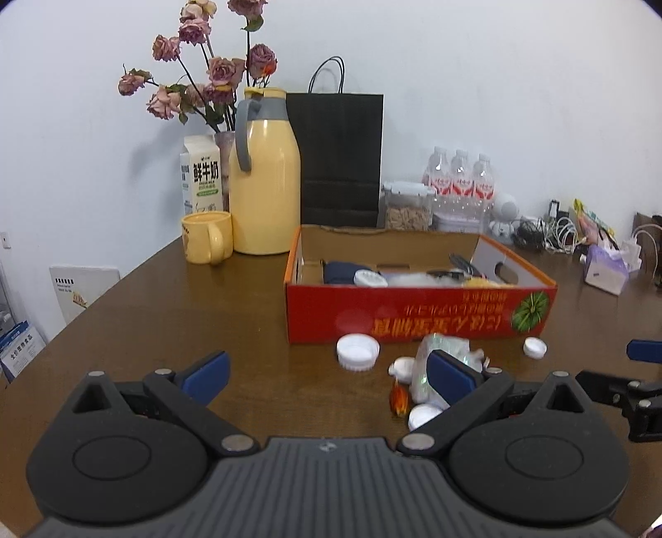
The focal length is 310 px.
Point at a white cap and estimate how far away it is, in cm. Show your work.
Position in the image: (357, 351)
Opposite edges: (336, 352), (378, 352)
Apparent span = 378 - 336 = 42 px
Physical span ≈ 4.0 cm
Depth = focal length · physical span / apparent span = 310 · 4.0 / 42 = 29.5 cm
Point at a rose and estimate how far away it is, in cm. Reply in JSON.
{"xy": [164, 49], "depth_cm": 44.3}
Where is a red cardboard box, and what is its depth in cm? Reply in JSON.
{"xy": [322, 313], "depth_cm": 30.0}
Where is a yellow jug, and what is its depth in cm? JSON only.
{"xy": [265, 161], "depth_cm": 50.3}
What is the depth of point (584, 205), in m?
0.721
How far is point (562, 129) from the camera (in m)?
0.652
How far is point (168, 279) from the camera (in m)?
0.455
